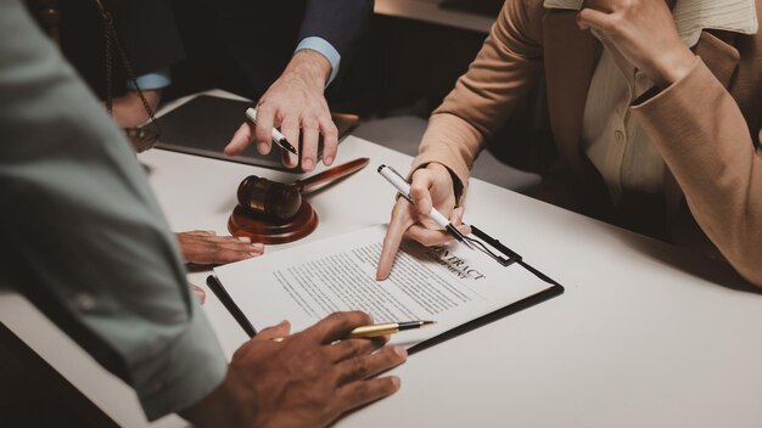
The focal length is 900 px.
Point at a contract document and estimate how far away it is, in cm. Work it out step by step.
Location: (358, 288)
Edge pixels: (219, 281), (550, 286)
Span in pixels = sqrt((550 - 219)^2 + (286 - 281)^2) = 331 px
Actual span ≈ 27.8 cm
Distance from the camera = focal length * actual span / span in pixels = 900 * 27.8 / 331 = 75.6 cm
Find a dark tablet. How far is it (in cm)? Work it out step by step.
Location: (219, 127)
Edge pixels: (158, 124), (356, 127)
Span in pixels = sqrt((356 - 158)^2 + (127 - 124)^2) = 198 px
Actual span ≈ 23.5 cm
Distance from the camera = focal length * actual span / span in pixels = 900 * 23.5 / 198 = 106.8 cm
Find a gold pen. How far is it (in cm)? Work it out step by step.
Location: (380, 328)
Edge pixels: (274, 341), (436, 321)
Span in pixels = sqrt((436 - 274)^2 + (341 - 321)^2) = 163 px
Actual span ≈ 12.3 cm
Distance from the camera = focal length * actual span / span in pixels = 900 * 12.3 / 163 = 67.9 cm
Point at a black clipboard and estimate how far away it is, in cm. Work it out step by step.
Location: (453, 332)
Edge pixels: (229, 310), (562, 286)
Span in pixels = sqrt((562 - 229)^2 + (310 - 286)^2) = 334 px
Actual span ≈ 27.8 cm
Distance from the camera = focal length * actual span / span in pixels = 900 * 27.8 / 334 = 74.9 cm
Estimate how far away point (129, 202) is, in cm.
51.8
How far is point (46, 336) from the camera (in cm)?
69.8
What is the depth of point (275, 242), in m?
0.833
